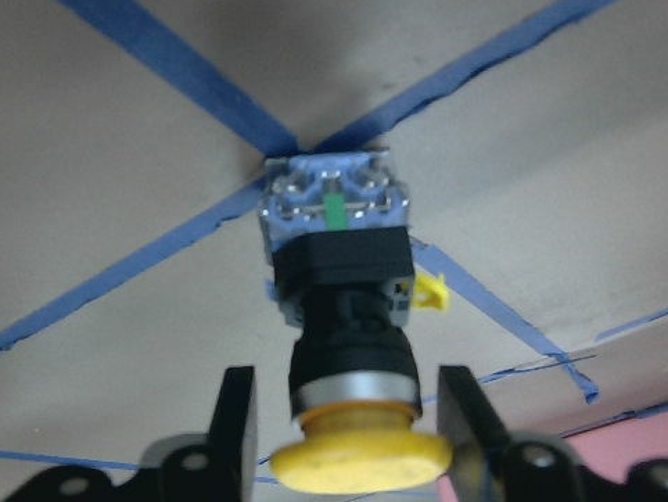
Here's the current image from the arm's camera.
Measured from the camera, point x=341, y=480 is 14cm away.
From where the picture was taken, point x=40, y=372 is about 24cm away.
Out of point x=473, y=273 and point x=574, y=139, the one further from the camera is point x=473, y=273.
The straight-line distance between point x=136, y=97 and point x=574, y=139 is 12cm.
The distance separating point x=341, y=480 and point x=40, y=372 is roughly 16cm.
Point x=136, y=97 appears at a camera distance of 14cm.
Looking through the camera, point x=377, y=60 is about 14cm away.
